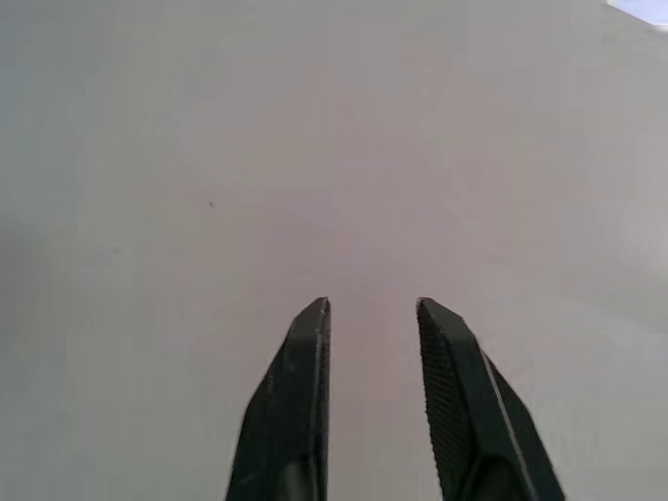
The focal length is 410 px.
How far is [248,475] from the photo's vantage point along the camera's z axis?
59mm

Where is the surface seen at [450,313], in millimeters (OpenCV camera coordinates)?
(27, 15, 91)

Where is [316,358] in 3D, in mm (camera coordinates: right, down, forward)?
(-2, 20, 75)

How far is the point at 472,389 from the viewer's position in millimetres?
69

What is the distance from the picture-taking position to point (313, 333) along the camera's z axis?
8.1 centimetres

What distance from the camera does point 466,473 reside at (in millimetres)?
65

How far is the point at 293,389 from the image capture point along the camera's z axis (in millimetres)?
69

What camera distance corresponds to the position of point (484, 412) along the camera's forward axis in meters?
0.07

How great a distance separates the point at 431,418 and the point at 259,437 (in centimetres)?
3.9

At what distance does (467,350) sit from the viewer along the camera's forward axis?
3.02 inches

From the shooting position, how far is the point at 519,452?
61 millimetres

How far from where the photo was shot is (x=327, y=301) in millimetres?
106

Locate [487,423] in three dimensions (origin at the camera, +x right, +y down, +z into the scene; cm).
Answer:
(2.5, 2.8, 6.4)
